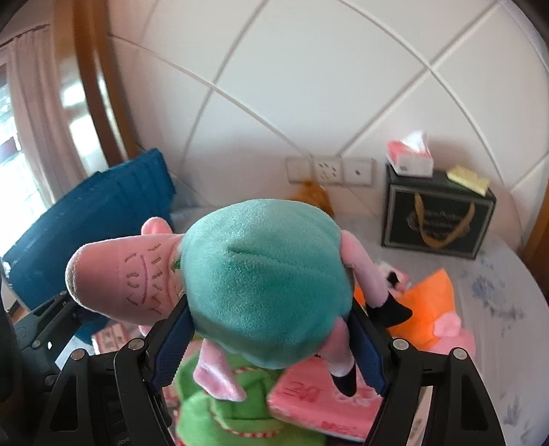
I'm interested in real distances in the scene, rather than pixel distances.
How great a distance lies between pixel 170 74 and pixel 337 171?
0.652 metres

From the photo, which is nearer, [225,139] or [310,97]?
[310,97]

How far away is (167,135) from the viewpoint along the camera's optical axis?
0.753 m

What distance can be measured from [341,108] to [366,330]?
1.846 ft

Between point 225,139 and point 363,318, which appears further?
point 225,139

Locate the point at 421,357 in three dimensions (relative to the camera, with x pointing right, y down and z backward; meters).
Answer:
(0.053, 0.047, -0.057)

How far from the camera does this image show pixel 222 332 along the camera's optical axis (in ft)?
0.287

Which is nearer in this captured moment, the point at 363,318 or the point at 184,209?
the point at 363,318

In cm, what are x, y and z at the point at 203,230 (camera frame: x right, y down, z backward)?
(-3.5, 0.4, -10.7)

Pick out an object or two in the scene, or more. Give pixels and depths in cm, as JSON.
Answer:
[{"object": "tissue pack", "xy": [409, 157], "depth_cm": 40.2}, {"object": "black gift bag", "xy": [438, 215], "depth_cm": 40.1}, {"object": "brown bear", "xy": [314, 197], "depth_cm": 59.7}]

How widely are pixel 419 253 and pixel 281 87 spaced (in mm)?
556

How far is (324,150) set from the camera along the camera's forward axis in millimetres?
594

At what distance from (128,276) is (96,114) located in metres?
0.991

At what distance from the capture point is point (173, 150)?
0.785 metres

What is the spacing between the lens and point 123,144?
71.7cm

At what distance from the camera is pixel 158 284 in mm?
115

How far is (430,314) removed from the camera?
0.807 ft

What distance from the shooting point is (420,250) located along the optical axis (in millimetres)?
469
